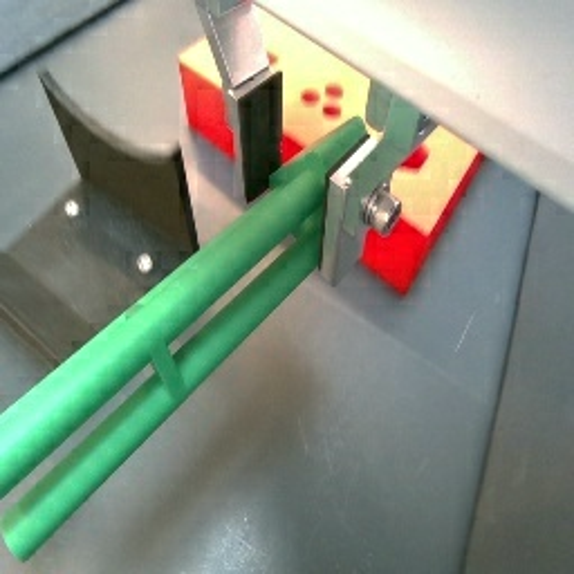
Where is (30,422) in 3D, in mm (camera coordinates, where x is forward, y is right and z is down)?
(85, -61, 25)

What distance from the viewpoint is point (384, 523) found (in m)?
0.183

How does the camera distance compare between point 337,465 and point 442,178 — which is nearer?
point 337,465

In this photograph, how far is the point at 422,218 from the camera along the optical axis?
0.213 metres

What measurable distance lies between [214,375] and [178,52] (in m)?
0.303

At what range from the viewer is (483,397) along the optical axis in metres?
0.216

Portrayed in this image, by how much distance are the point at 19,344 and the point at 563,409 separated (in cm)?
32.1

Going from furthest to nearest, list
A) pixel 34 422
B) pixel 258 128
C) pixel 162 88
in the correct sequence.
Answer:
pixel 162 88 > pixel 258 128 > pixel 34 422

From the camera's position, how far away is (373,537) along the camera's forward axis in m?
0.180

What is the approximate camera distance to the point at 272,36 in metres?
0.309

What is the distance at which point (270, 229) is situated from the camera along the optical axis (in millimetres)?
116

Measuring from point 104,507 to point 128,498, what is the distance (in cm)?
1.3

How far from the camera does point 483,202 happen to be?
292 mm

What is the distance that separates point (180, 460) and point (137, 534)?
0.033m

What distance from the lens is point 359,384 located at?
0.715ft

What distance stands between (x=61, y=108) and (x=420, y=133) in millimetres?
244

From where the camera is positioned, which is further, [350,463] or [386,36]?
[350,463]

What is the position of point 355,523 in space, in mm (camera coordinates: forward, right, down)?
(183, 39, 93)

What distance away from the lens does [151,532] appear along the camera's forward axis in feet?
0.587

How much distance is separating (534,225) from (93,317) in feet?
1.086

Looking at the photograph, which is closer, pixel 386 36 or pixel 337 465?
pixel 386 36

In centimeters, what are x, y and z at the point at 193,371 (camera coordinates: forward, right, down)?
(11.4, -2.8, 2.1)

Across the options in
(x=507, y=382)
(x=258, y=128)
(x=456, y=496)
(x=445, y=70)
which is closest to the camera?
(x=445, y=70)
